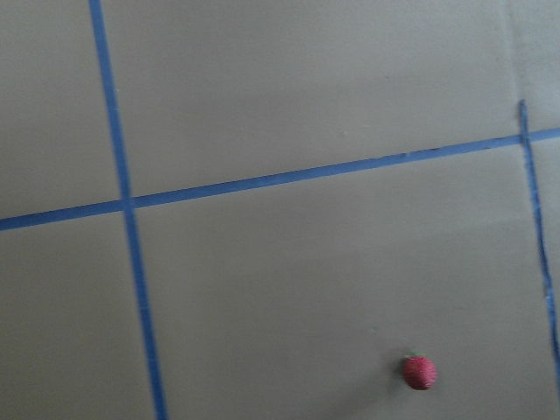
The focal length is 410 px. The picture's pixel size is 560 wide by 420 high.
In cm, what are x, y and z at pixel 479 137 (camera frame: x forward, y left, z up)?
(40.1, -19.7, 7.4)

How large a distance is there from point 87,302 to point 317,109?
0.260m

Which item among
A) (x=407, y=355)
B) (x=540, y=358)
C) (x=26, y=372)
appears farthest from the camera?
(x=540, y=358)

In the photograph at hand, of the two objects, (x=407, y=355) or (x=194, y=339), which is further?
(x=407, y=355)

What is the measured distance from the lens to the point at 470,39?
40.0cm

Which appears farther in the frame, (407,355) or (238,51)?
(407,355)

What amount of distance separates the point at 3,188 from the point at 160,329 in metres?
0.172

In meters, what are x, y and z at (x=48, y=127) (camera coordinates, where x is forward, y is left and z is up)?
(0.334, 0.191, 0.070)

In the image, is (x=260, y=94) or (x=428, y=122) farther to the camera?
(x=428, y=122)

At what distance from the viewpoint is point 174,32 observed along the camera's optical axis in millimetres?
352

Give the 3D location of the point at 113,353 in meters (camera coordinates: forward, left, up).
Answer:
(0.343, 0.141, -0.119)

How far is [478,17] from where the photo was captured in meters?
0.402

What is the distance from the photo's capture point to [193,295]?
13.96 inches

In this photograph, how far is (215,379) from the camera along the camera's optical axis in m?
0.358

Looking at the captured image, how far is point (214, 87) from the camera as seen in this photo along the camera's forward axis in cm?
35.8

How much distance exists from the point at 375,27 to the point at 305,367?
32.3 cm

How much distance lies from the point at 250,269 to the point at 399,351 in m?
0.163

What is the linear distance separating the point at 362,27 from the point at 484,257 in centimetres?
25.2

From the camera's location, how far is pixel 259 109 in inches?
14.35

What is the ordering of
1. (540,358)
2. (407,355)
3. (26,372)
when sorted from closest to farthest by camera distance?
(26,372) < (407,355) < (540,358)

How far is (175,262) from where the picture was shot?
35.2 cm

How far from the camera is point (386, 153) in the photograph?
15.16 inches

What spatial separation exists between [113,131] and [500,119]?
36.7cm
